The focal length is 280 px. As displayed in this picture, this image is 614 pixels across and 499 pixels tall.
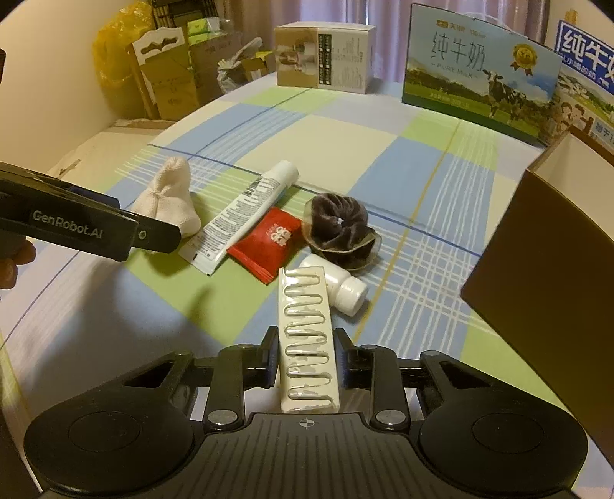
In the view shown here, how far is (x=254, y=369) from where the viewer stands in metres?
0.09

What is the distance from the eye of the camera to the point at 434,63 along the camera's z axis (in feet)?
1.18

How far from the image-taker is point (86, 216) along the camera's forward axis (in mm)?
87

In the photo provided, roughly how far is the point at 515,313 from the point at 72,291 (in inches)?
14.95

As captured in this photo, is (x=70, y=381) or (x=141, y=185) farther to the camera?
(x=141, y=185)

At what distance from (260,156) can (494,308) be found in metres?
0.30

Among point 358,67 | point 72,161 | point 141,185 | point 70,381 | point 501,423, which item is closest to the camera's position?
point 501,423

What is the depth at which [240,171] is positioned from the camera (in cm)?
31.8

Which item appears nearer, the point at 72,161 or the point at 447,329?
the point at 447,329

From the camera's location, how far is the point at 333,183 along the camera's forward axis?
0.29 m

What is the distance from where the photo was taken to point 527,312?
0.15 m

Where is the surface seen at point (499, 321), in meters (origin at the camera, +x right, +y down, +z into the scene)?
(0.144, 0.041, 0.176)

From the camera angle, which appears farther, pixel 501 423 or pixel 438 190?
pixel 438 190

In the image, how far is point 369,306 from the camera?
204 millimetres

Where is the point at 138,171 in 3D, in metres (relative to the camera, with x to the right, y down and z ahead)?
(-0.235, -0.134, 0.340)

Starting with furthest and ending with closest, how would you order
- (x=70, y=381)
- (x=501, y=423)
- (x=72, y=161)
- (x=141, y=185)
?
1. (x=72, y=161)
2. (x=141, y=185)
3. (x=70, y=381)
4. (x=501, y=423)

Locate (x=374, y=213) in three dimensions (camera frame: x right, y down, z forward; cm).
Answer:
(6.5, -5.0, 26.5)

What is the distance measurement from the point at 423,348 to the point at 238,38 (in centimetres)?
144.4

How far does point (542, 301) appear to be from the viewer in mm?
135

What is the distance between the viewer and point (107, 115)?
1.16 m

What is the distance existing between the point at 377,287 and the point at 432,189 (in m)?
0.15

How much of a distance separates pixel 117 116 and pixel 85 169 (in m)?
0.50

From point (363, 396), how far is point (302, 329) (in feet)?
0.19
